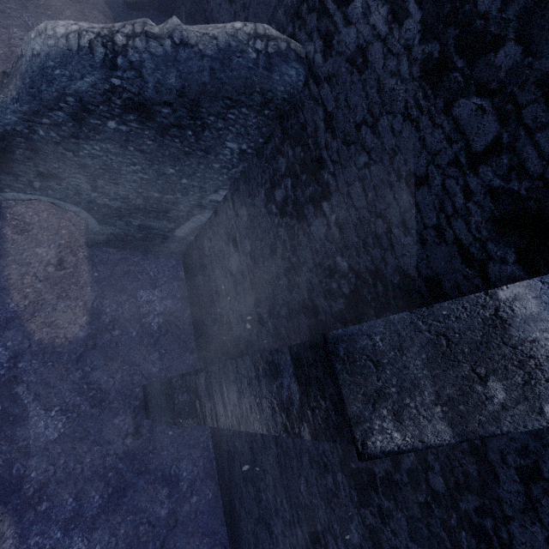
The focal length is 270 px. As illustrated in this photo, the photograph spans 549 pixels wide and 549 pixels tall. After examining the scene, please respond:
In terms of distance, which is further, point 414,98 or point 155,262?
point 155,262

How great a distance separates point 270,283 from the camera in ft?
12.4

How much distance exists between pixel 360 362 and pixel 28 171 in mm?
4557

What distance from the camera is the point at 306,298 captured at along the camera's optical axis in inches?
127

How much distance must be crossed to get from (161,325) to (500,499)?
17.9ft

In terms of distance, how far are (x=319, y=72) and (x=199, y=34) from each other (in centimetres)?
129

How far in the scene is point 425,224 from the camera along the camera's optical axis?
216 centimetres

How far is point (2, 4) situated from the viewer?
6234mm

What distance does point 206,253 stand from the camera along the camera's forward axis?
5.39m

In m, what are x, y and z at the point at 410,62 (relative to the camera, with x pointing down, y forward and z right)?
(-1.71, 2.21, 1.09)

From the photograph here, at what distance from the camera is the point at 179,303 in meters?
6.07

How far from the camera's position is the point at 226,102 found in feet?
10.4

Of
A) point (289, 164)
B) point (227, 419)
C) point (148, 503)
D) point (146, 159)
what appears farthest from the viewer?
point (148, 503)

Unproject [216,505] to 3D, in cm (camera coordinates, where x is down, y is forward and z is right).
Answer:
(429, 509, -107)

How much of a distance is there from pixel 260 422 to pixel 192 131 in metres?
3.34

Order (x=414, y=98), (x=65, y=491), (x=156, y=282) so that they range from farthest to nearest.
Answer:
(x=156, y=282) > (x=65, y=491) > (x=414, y=98)

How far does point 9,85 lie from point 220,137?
7.24ft

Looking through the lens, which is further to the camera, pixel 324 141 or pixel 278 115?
pixel 278 115

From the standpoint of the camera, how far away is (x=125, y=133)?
3.29 metres

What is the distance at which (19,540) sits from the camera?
367cm

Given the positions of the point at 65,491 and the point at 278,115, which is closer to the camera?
the point at 278,115

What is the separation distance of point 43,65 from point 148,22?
1126 millimetres

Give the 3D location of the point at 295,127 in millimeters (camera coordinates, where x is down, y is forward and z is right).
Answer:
(-1762, 3287, 252)
